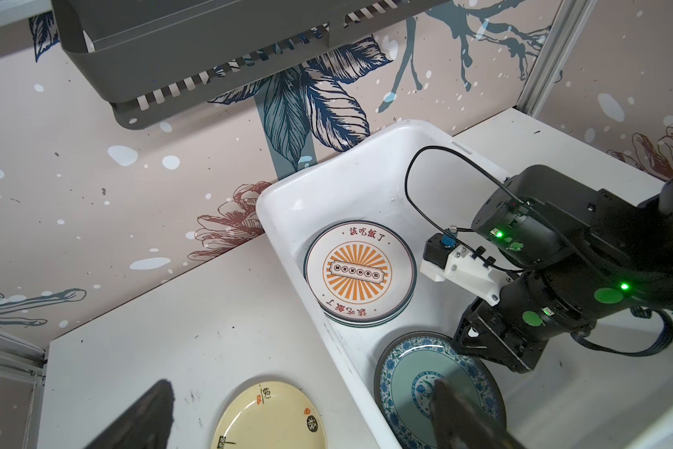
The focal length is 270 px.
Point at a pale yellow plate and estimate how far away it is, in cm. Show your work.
Location: (267, 435)
Edge pixels: (214, 432), (324, 432)
Size in pixels = 324 - 214 = 110 px
Real size ≈ 14.7 cm
Depth = focal length × real size / size in pixels = 270 × 14.7 / 110 = 36.1 cm
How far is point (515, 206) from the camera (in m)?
0.220
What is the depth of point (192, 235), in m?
0.514
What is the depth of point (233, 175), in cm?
47.8
